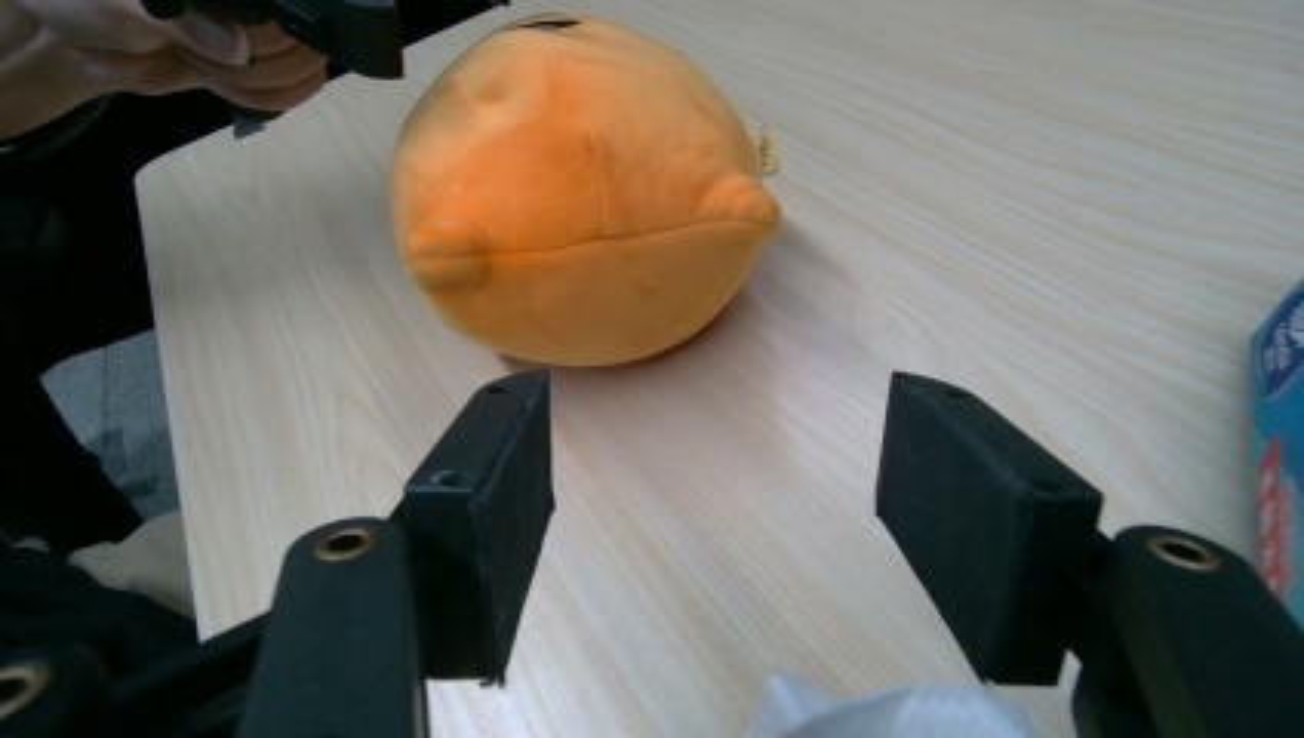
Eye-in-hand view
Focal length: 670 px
Question: How far is the plush from me, looking through this camera (centimeters)? A rough figure will do. Digits only.
Answer: 19

Question: is the plush thinner than 5 centimeters across
Write 1 for yes and 0 for no.
Answer: 0

